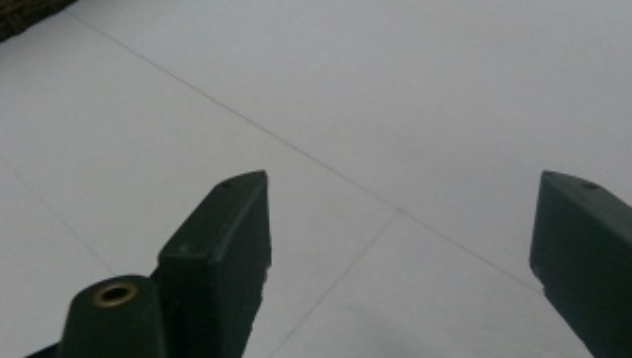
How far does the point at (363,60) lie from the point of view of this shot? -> The camera is 252 mm from the point at (363,60).
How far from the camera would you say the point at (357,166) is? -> It's 208 mm away.
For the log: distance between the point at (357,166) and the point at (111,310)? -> Approximately 150 mm.
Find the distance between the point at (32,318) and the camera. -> Looks like 188 mm.
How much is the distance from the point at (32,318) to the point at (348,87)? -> approx 170 mm
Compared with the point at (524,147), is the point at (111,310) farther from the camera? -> no
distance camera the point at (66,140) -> 250 mm, roughly.
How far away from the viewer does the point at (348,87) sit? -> Estimated at 240 mm.
